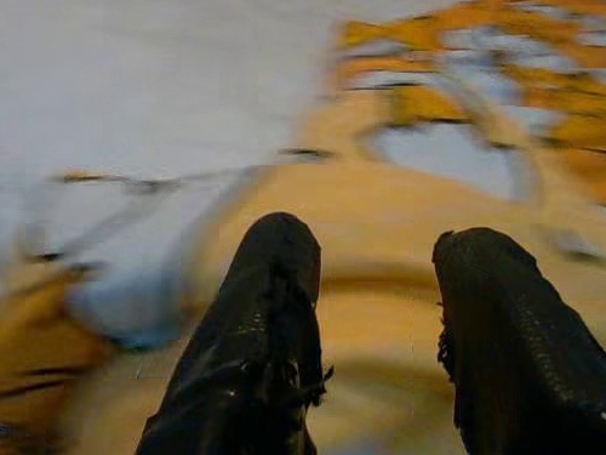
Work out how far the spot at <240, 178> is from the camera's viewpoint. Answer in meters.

Approximately 0.271 meters.

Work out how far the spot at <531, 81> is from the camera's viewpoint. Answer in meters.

Approximately 0.612 meters.

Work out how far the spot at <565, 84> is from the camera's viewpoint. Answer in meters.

Approximately 0.622 meters.

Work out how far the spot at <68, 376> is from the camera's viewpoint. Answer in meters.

Approximately 0.284 meters.

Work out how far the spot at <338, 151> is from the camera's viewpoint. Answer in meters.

Approximately 0.343 meters.

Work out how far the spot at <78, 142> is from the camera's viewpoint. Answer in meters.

Approximately 0.453 meters.

